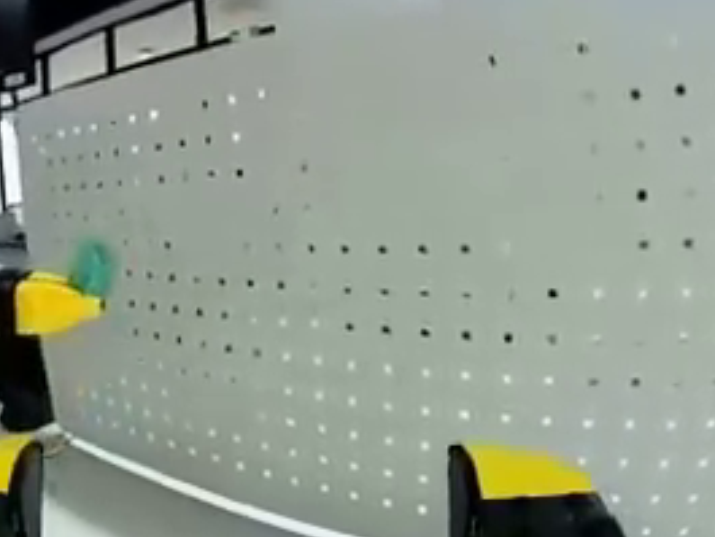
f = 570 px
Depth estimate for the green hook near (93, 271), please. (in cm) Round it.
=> 28 centimeters
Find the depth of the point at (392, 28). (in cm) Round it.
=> 31 centimeters
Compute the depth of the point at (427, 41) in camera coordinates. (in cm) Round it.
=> 31 centimeters
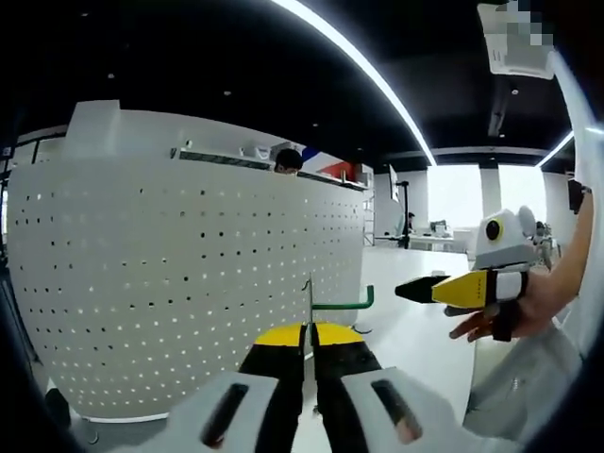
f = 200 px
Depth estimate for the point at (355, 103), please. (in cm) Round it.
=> 252 centimeters
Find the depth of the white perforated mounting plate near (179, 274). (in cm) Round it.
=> 20 centimeters
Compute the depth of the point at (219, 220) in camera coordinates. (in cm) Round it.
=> 24 centimeters
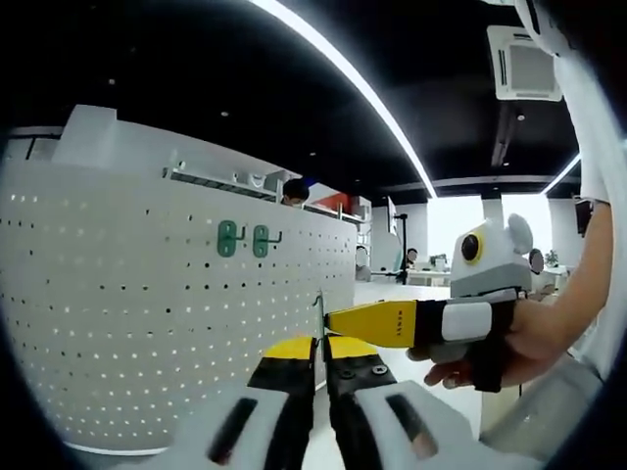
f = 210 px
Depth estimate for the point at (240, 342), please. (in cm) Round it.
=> 24 centimeters
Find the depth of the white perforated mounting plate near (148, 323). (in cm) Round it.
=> 15 centimeters
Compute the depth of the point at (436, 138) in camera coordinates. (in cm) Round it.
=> 267 centimeters
